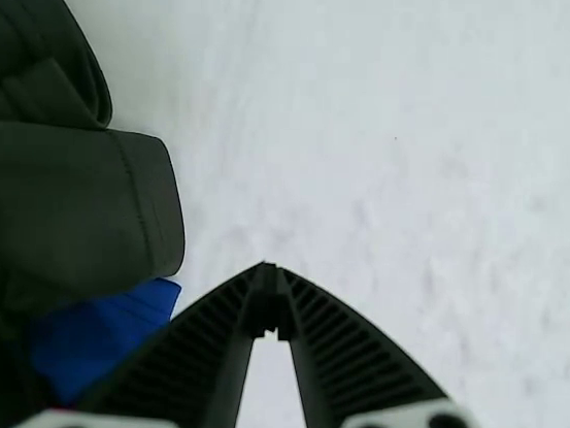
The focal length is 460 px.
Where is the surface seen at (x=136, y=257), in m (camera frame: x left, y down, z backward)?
(0.057, 0.017, -0.180)

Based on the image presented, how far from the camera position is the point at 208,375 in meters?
0.090

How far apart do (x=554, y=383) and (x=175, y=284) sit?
0.578 feet

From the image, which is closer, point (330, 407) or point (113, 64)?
point (330, 407)

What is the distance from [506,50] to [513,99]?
2.0cm

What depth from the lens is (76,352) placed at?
190 millimetres

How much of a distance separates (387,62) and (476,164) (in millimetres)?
57

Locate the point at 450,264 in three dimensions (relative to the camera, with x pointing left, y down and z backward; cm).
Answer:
(-7.2, 2.2, -20.1)

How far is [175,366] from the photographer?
9.1 centimetres

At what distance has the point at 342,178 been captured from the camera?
7.66 inches

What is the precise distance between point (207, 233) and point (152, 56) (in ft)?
0.245

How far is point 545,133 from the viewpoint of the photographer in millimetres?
190

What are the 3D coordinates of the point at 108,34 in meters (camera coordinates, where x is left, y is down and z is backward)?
(0.069, -0.070, -0.185)

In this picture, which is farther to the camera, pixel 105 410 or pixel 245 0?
pixel 245 0

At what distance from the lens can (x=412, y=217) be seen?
0.646 feet

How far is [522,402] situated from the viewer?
8.37 inches

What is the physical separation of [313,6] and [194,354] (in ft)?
0.470

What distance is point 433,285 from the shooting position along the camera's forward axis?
0.202m

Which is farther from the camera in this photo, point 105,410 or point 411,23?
point 411,23

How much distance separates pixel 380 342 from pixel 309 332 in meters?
0.016

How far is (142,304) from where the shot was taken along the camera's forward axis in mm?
197
